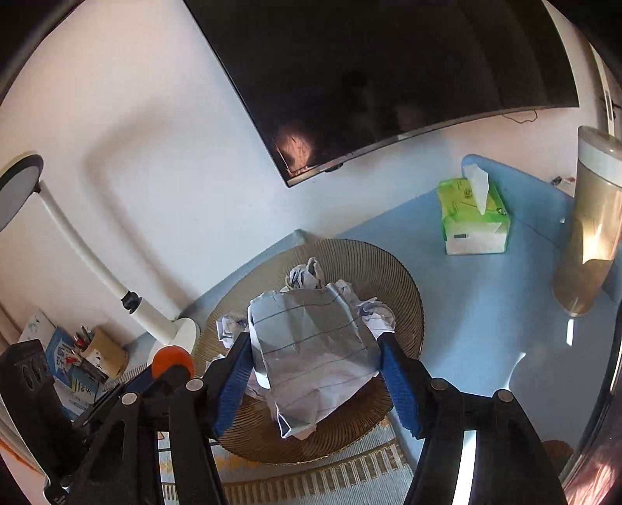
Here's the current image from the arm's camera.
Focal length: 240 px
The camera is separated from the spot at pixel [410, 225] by 37.9 cm.
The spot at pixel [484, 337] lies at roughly 20.1 cm from the camera.
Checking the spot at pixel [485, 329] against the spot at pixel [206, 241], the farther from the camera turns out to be the spot at pixel [206, 241].
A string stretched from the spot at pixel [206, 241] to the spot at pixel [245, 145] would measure 17.9 cm.
